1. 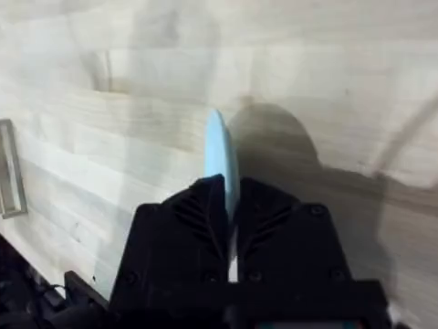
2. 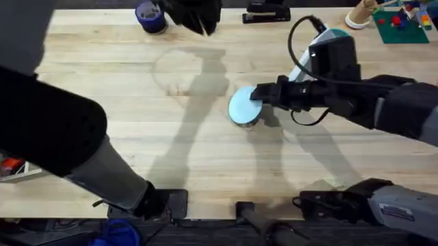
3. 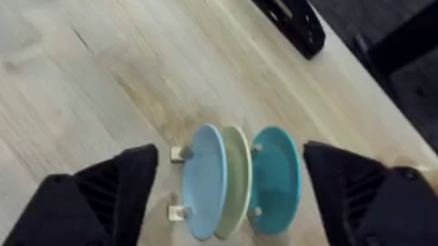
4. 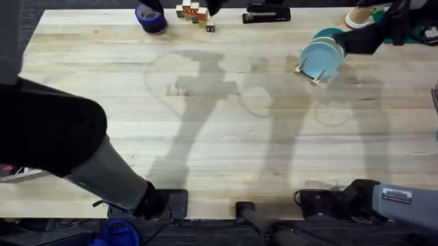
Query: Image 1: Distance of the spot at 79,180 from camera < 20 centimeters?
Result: no
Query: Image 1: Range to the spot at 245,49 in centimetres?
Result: The distance between the lens and the spot at 245,49 is 24.8 centimeters.
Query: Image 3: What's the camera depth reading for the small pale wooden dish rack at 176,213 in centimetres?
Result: The small pale wooden dish rack at 176,213 has a depth from the camera of 37.8 centimeters.
